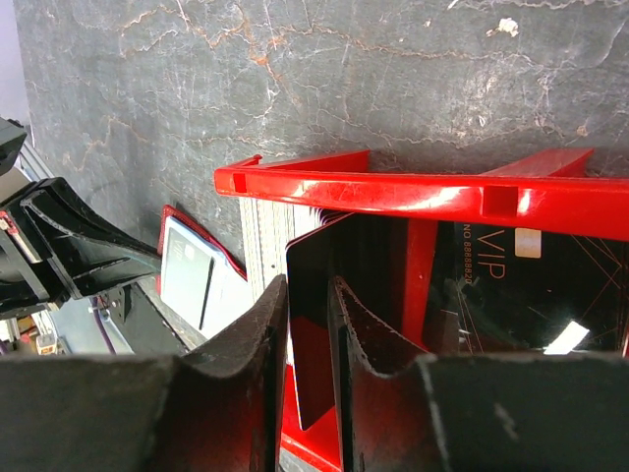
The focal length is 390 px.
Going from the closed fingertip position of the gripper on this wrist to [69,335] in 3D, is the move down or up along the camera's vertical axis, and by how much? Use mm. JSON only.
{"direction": "down", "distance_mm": 167}

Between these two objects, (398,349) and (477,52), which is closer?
(398,349)

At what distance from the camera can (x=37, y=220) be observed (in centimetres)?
30.6

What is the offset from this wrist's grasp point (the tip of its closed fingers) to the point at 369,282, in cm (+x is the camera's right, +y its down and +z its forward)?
(2.6, 0.2, 1.6)

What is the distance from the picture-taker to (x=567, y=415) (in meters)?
0.031

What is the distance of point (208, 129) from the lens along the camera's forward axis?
277 mm

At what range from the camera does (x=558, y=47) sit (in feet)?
0.429

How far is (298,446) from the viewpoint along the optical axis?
0.159 metres

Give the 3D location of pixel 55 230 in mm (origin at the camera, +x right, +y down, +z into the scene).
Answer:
(-214, -6, 317)

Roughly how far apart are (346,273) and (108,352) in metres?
0.542

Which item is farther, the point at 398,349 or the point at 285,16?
the point at 285,16

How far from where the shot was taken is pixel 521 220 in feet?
0.258

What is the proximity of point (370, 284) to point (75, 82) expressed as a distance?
1.407 feet

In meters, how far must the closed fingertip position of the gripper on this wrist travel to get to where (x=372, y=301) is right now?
0.036

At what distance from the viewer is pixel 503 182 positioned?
8.0 cm

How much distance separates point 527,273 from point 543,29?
0.087m

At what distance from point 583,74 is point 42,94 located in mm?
601

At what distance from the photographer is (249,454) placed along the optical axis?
6.6 centimetres

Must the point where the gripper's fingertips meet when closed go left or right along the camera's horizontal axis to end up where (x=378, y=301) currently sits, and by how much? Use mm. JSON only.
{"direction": "right", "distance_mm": 32}

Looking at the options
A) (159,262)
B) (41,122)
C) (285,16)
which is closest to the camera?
(285,16)

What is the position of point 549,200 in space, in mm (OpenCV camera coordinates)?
(46, -7, 74)

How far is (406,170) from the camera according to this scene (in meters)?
0.181

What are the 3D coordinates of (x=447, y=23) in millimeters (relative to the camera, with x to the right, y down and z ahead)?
(54, -86, 152)

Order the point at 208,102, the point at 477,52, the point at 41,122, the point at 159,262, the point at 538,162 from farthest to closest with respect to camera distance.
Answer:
the point at 41,122
the point at 159,262
the point at 208,102
the point at 477,52
the point at 538,162

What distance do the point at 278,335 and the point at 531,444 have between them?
0.231 ft

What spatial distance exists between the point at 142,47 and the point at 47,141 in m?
0.335

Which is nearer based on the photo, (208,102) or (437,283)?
(437,283)
